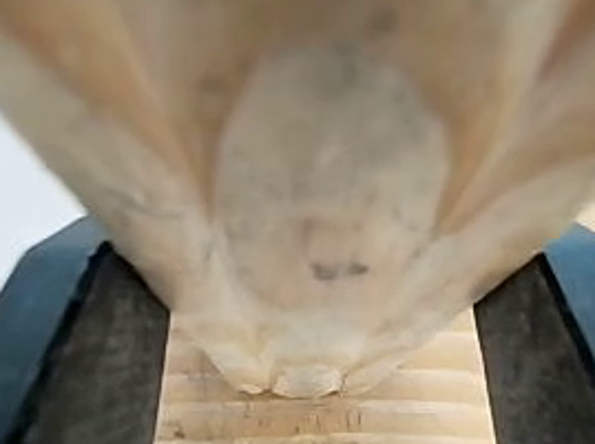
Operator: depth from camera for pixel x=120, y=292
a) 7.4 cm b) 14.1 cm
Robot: a)
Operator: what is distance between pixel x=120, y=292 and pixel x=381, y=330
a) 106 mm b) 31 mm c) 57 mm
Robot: b)
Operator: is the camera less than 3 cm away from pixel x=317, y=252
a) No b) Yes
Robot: a)
